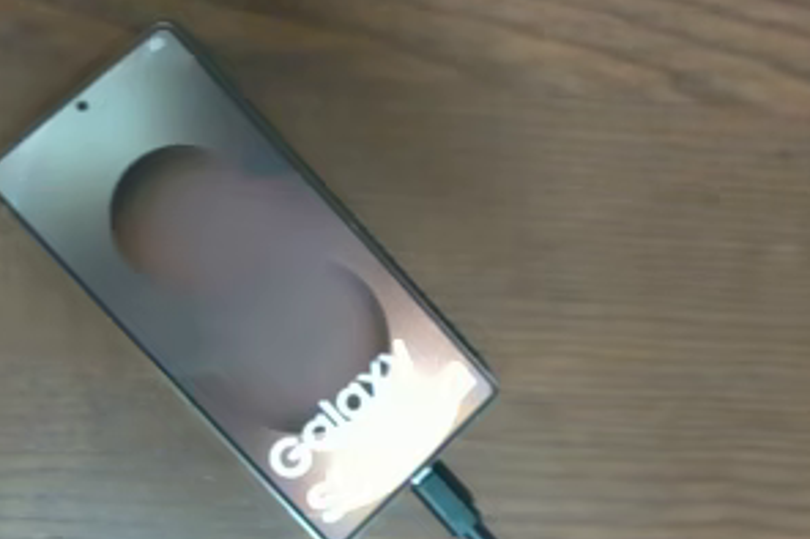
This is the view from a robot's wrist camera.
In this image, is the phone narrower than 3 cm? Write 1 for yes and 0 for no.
0
